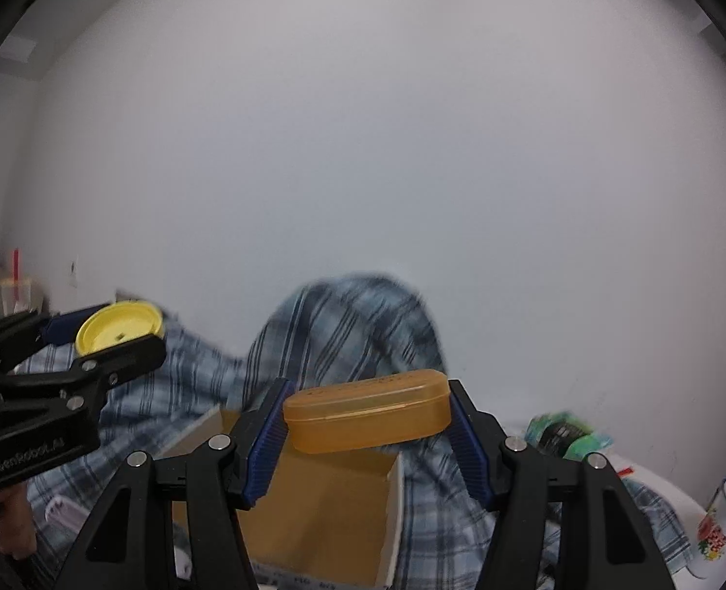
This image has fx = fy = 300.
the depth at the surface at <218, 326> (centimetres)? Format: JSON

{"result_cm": 55.3}

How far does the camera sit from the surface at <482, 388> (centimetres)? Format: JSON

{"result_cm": 48.8}

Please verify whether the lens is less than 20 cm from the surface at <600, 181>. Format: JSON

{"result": false}

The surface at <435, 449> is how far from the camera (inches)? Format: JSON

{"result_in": 13.4}

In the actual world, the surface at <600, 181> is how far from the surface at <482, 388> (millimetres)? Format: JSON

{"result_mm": 459}

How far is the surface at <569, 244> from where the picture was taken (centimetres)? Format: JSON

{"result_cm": 43.1}

